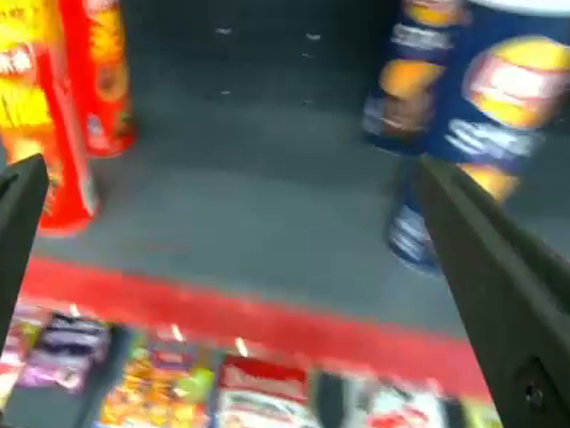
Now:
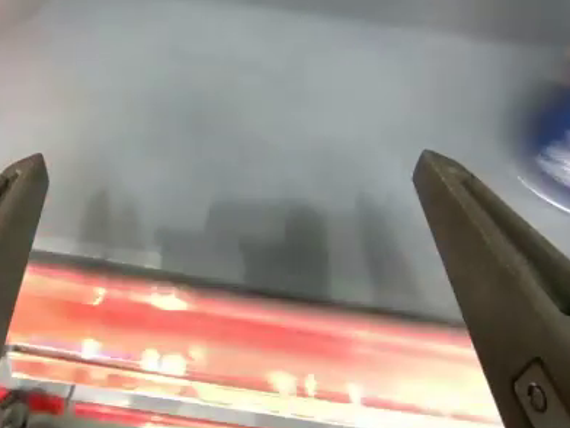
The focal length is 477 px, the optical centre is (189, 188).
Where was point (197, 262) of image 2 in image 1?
[225, 284]
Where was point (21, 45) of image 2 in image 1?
[144, 189]
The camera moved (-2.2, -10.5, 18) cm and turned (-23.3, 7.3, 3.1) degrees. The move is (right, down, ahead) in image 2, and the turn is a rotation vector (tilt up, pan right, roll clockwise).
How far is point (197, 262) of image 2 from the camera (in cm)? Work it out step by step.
Match in image 1: (225, 284)
Lens distortion: small
Without the rotation = (225, 284) rotated by (23.3, -7.3, -3.1) degrees = (163, 87)
Shift in y = 87 - 262 = -175 px
Pixels from centre = 87 - 188 = -101 px
Depth = (focal length * move down - pixels from centre * move ahead) / shift = (477 * (-10.5) - (-101) * 18) / (-175) = (-5008.5 - (-1818)) / (-175) = -3190.5 / (-175) = 18.2 cm
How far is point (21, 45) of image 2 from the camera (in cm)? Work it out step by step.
Match in image 1: (144, 189)
Lens distortion: small
Without the rotation = (144, 189) rotated by (23.3, -7.3, -3.1) degrees = (68, -14)
Shift in y = -14 - 45 = -59 px
Pixels from centre = -14 - 188 = -202 px
Depth = (focal length * move down - pixels from centre * move ahead) / shift = (477 * (-10.5) - (-202) * 18) / (-59) = (-5008.5 - (-3636)) / (-59) = -1372.5 / (-59) = 23.3 cm
